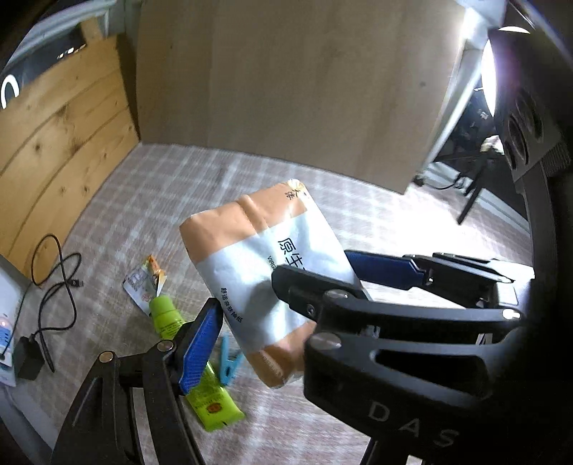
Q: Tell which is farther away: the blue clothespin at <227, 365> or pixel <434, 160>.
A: The farther one is pixel <434, 160>.
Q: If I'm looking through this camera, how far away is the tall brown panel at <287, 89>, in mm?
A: It's roughly 266 mm from the lens.
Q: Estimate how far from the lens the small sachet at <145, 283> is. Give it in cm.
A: It's about 21.7 cm away.
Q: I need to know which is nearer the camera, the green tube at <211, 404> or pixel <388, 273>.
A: The closer one is pixel <388, 273>.
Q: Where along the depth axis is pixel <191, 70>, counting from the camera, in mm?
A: The camera is 251 mm from pixel <191, 70>.
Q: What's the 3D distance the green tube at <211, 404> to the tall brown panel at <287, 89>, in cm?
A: Around 39.7 cm.
